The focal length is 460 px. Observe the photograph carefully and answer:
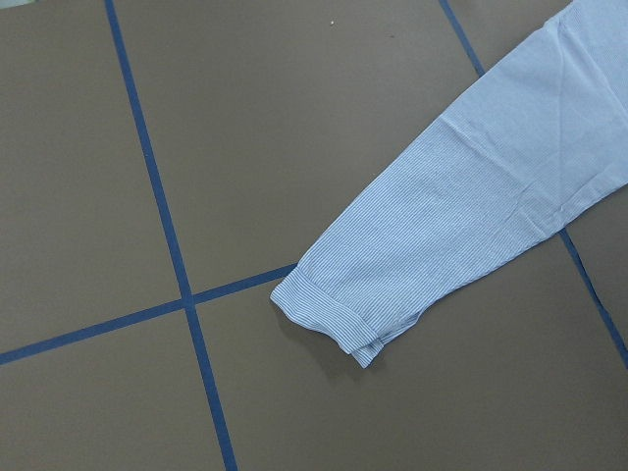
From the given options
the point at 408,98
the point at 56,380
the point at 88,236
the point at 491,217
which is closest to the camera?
the point at 56,380

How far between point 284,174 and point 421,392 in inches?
10.27

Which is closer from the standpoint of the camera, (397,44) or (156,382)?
(156,382)

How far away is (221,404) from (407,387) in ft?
0.575

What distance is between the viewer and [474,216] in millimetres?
495

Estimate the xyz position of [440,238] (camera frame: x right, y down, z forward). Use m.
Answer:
(0.132, 0.001, 0.480)

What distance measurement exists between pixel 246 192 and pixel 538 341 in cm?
33.4

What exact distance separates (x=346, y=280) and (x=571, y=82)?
1.246 ft

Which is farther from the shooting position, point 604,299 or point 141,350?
point 604,299

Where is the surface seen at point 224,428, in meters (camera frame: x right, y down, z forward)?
(-0.081, 0.171, 0.411)

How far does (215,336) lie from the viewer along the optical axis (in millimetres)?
435

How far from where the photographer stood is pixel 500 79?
55.1 centimetres

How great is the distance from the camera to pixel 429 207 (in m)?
0.493

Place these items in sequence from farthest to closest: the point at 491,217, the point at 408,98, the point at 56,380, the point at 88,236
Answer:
1. the point at 408,98
2. the point at 491,217
3. the point at 88,236
4. the point at 56,380

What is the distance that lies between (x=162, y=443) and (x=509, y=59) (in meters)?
0.571

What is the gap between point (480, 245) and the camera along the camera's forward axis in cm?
48.6

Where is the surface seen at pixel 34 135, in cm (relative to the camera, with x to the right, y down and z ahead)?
(-29.5, -10.8, 48.0)

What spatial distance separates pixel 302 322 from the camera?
1.426 ft

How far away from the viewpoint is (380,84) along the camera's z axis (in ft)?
1.759

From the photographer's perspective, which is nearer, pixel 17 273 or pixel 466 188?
pixel 17 273

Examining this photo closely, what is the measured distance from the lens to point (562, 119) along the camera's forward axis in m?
0.542

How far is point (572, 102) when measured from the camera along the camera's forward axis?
0.550 meters

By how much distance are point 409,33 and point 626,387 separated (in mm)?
458
